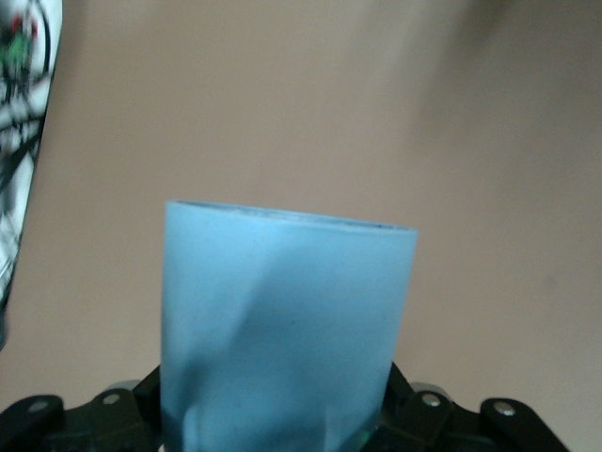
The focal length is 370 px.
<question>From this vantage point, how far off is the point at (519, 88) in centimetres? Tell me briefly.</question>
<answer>Close to 38.1 cm.</answer>
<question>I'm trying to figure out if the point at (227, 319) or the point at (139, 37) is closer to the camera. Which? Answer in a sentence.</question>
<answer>The point at (227, 319) is the nearer one.</answer>
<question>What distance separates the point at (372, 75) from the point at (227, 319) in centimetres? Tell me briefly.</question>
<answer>roughly 36.7 cm</answer>
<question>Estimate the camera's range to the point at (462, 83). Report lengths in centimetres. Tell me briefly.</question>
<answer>Maybe 39.0 cm.</answer>
